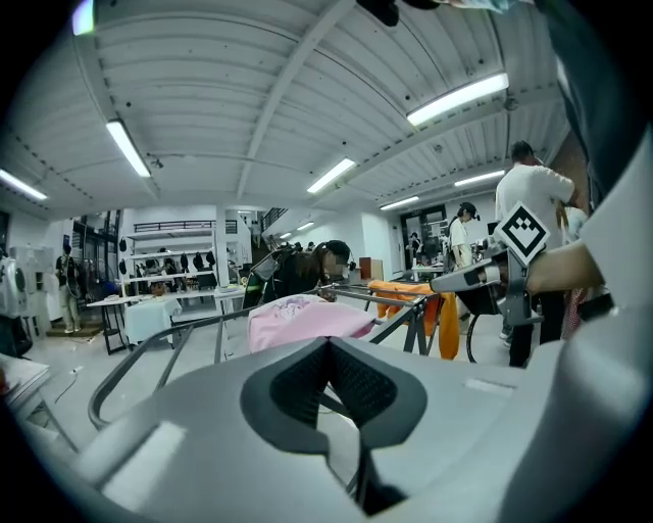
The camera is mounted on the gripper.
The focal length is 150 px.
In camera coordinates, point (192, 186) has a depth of 2.50 meters.
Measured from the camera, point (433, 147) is 2.06 meters away.
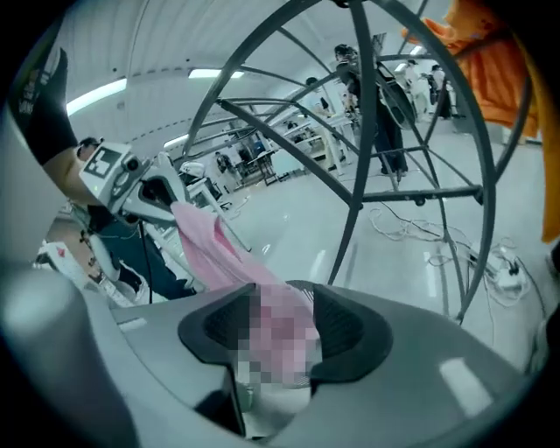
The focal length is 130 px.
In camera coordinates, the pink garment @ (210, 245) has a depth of 0.14 meters.
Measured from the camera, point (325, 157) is 3.22 meters away.
